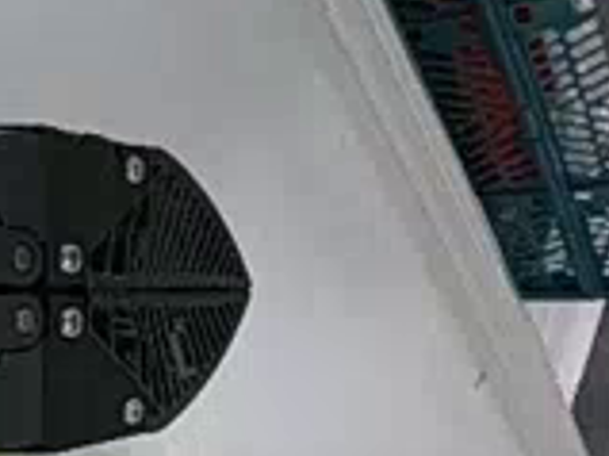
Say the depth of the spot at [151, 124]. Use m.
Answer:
About 0.342 m
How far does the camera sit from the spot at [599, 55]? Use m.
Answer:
About 0.418 m
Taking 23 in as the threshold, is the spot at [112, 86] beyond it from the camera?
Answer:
No
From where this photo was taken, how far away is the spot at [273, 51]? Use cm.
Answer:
About 39.8 cm
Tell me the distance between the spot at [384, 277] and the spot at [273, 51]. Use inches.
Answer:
About 5.3 in
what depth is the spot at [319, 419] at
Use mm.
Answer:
About 404 mm
